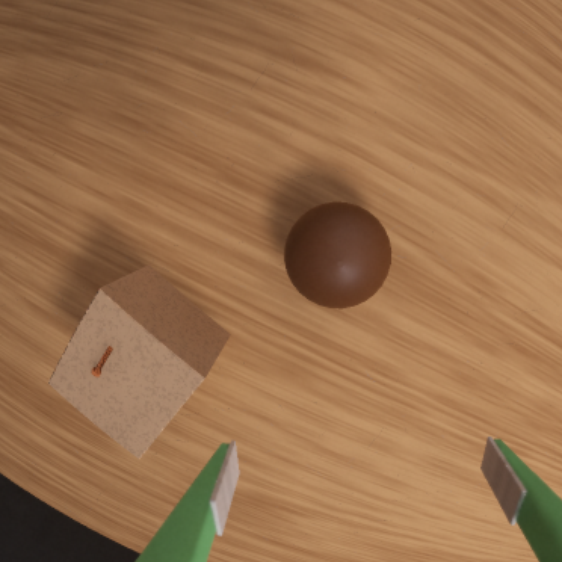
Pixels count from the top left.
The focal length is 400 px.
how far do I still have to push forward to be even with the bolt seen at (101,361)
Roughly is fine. 9 cm
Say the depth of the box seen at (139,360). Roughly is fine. 18 cm
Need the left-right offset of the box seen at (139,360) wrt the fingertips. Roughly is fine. Left 10 cm
